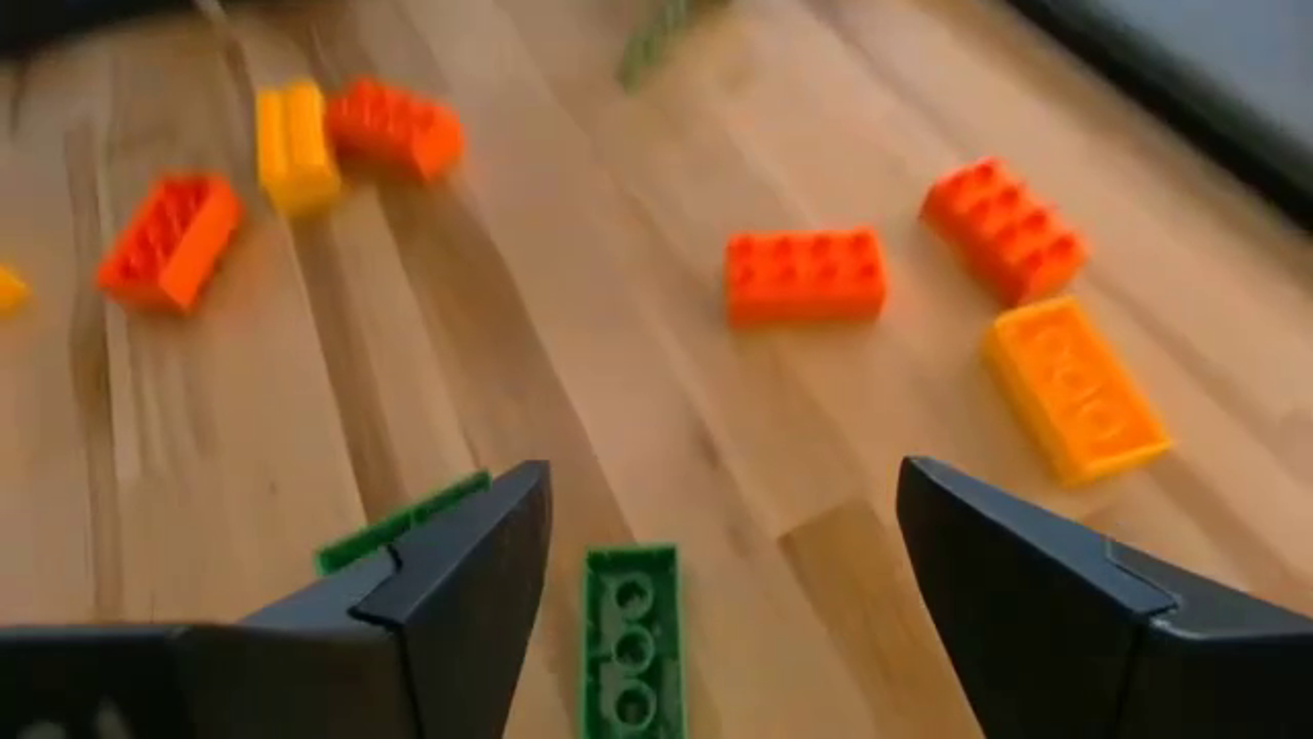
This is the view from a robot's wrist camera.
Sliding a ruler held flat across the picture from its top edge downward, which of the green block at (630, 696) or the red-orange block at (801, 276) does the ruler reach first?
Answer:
the red-orange block
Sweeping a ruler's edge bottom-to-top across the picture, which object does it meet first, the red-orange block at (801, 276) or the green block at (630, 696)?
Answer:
the green block
